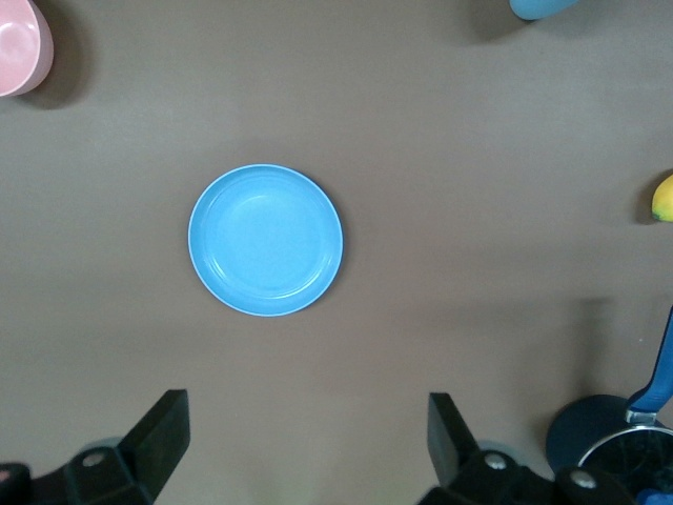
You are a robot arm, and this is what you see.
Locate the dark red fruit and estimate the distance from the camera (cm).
This photo doesn't show any dark red fruit.
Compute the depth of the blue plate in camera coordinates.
54.2 centimeters
